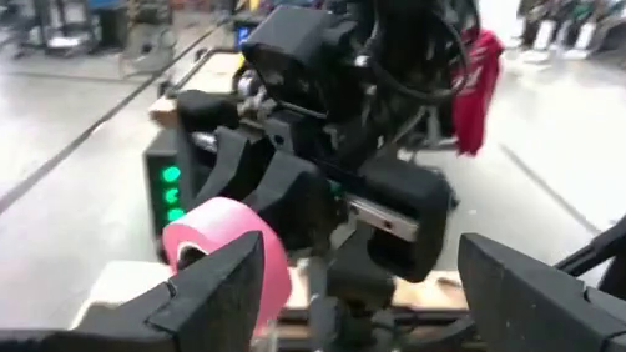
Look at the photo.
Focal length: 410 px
(1) Does the pink tape roll at pixel (222, 217) lie left or right of the jaws?
Solution: Left
(2) In gripper-forward terms, how far away is the pink tape roll at pixel (222, 217) from the tips? Roughly is fine. Write numbers in words.
Solution: Seven centimetres
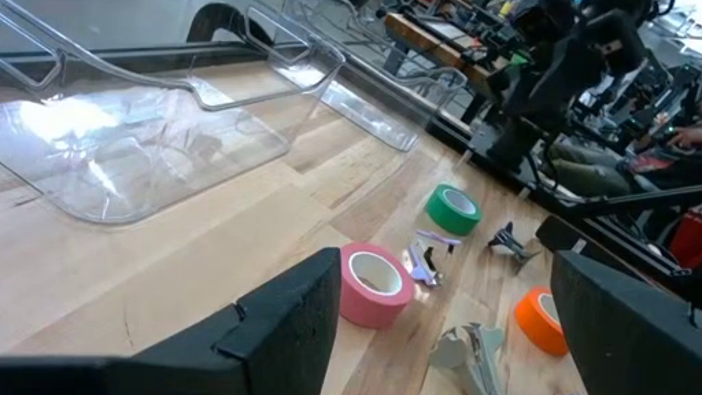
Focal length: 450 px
(3) Does the pink tape roll at pixel (376, 283) lie left or right of the jaws?
Solution: Left
(4) In gripper-forward terms, how far away is the pink tape roll at pixel (376, 283) from the tips? Roughly is fine. Write numbers in words.
Solution: Nineteen centimetres
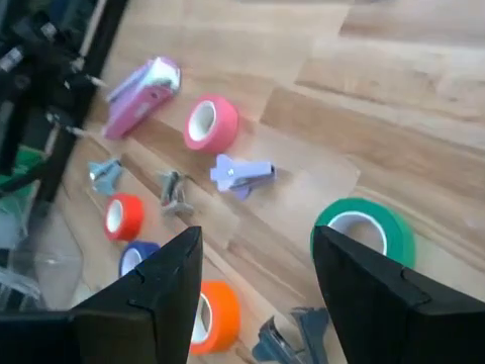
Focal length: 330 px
(5) Does the orange tape roll at pixel (125, 211) lie left or right of the jaws?
Solution: Left
(6) In gripper-forward terms, how far away is the green tape roll at pixel (350, 211) from the tips? Roughly is fine. Write numbers in words.
Solution: Ten centimetres
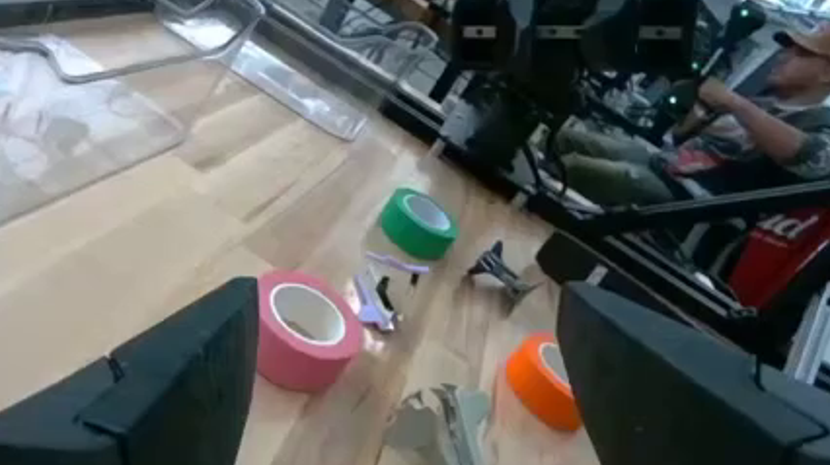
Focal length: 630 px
(7) Does the pink tape roll at pixel (308, 323) lie left or right of the jaws?
Solution: Left
(8) In gripper-forward terms, how far away is the pink tape roll at pixel (308, 323) from the tips? Roughly is fine. Write numbers in words.
Solution: Nineteen centimetres
